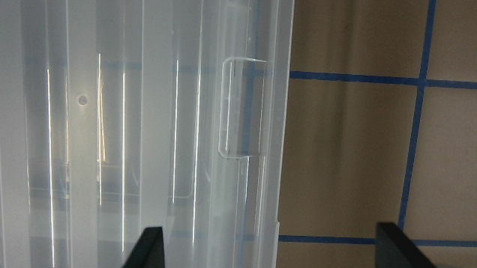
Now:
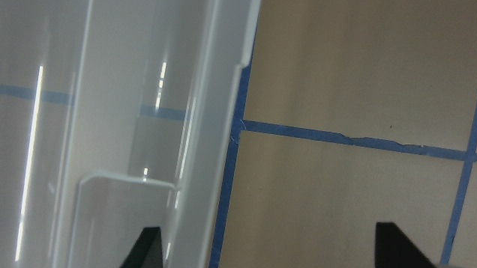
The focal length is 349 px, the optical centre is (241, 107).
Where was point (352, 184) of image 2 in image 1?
out of view
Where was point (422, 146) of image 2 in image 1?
out of view
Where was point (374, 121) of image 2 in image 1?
out of view
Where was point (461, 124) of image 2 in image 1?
out of view
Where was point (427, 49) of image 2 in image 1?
out of view
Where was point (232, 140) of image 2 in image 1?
[419, 94]
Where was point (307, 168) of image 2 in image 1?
[470, 109]
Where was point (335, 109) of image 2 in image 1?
out of view
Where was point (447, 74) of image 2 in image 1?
out of view
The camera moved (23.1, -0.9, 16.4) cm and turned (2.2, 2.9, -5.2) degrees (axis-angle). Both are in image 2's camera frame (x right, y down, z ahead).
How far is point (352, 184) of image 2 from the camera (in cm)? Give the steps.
In image 1: out of view, so can't triangulate
Depth ≈ 34.8 cm
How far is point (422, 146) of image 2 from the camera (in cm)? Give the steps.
In image 1: out of view, so can't triangulate
Depth ≈ 34.8 cm
